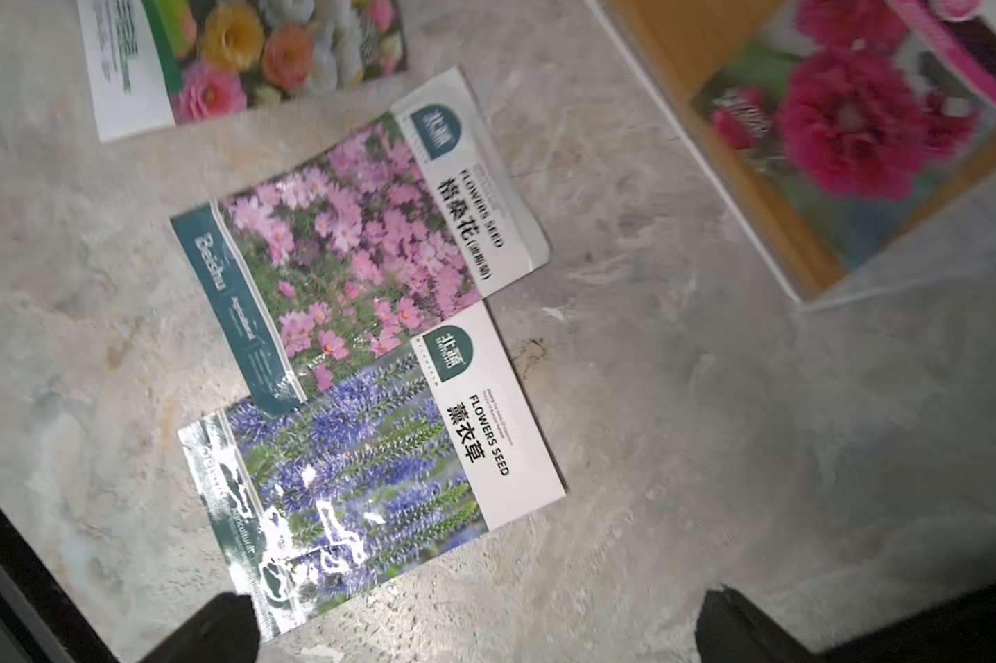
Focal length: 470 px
| fingertip plane to the pink-flower bag at (x=353, y=249) | 6.9 inches |
| forward distance from the fingertips along the approach axis to the purple-flower bag at (x=367, y=472) | 5.1 inches |
| pre-approach gripper alignment for the pink-flower bag at (x=353, y=249) | left: 2.4 inches, then up: 0.9 inches |
